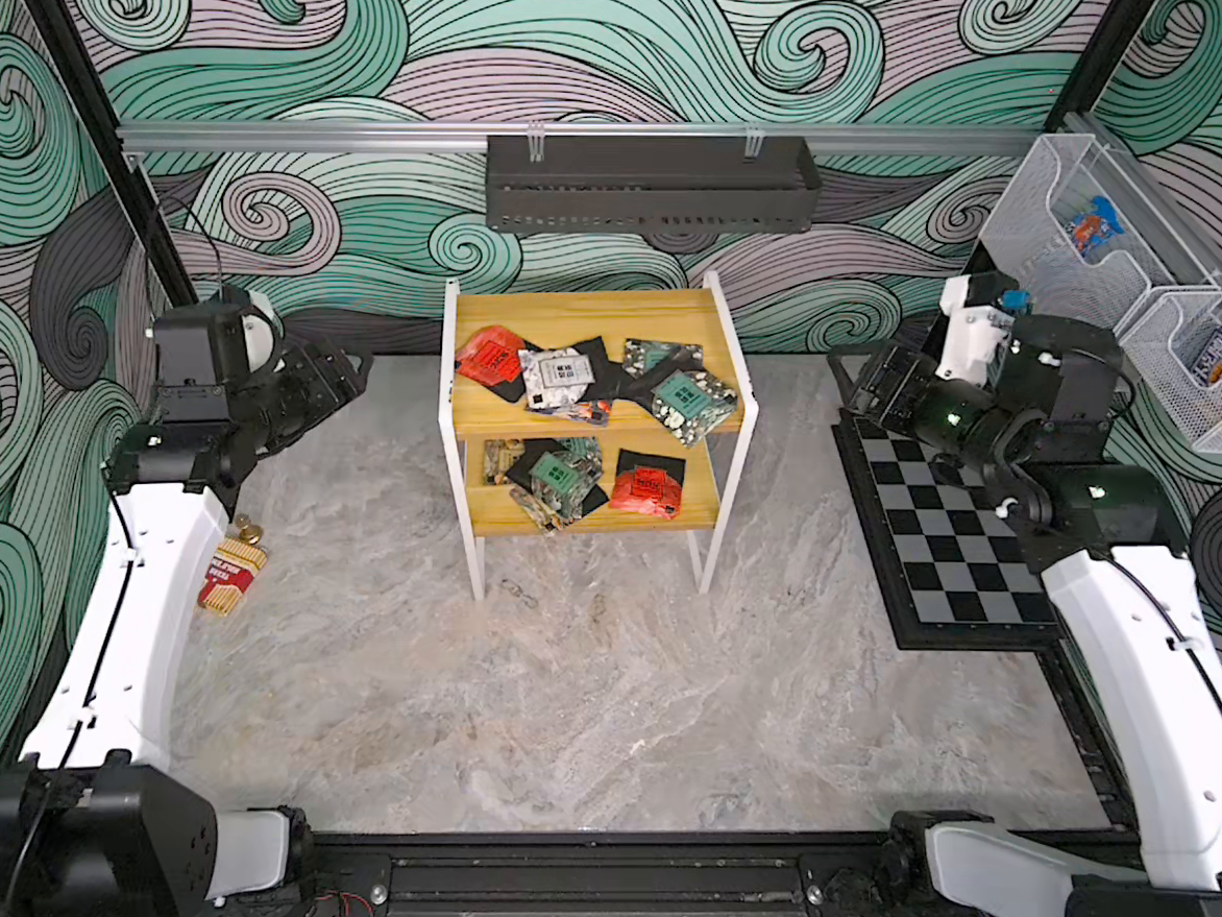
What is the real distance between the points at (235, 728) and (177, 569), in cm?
47.8
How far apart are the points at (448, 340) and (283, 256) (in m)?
0.505
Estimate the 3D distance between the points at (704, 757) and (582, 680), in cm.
15.8
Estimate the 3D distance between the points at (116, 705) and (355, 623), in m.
0.534
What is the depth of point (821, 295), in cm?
119.5
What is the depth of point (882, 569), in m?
0.982
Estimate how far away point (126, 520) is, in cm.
48.6
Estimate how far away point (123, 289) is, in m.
1.036
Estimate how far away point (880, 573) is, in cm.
98.1
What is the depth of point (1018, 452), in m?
0.533
